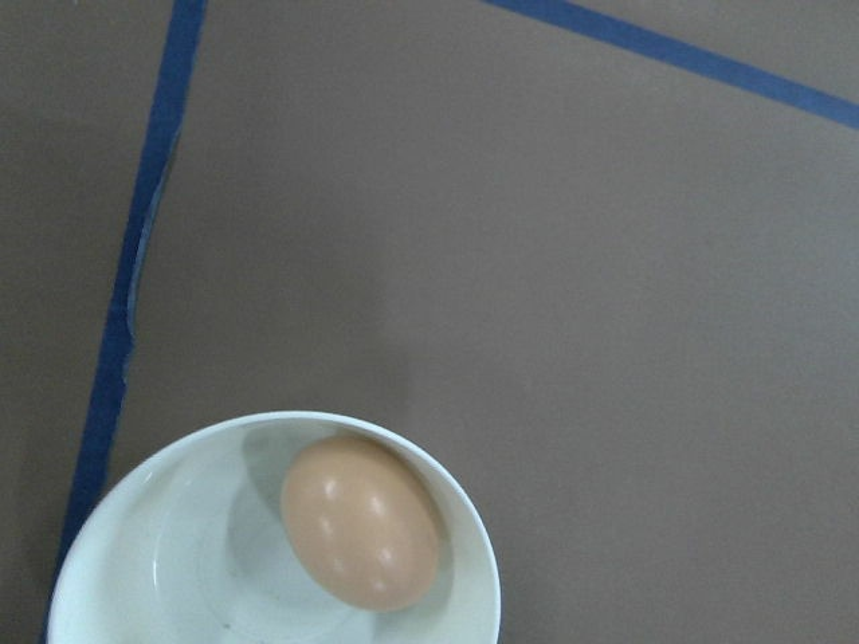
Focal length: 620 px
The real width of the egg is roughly 1.6 in.
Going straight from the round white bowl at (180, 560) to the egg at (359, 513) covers 2.6 in.
